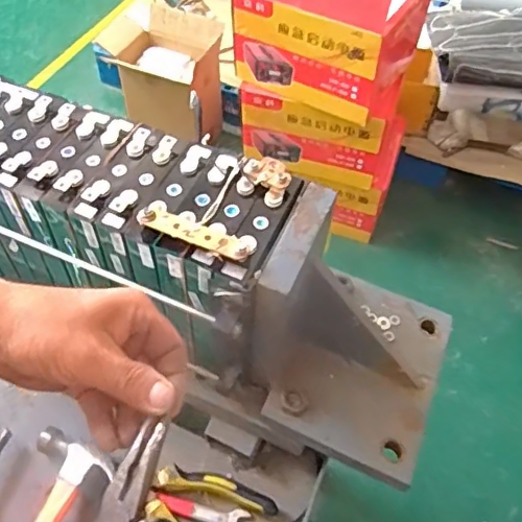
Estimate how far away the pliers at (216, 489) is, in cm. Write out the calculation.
Opposite edges: (154, 477), (276, 504)
Real size parallel to the image plane ~ 13.8 cm
Size in the image = sqrt((276 - 154)**2 + (504 - 477)**2) = 125 px
Focal length ~ 580 px
Depth = focal length * real size / size in the image = 580 * 13.8 / 125 = 64.0 cm
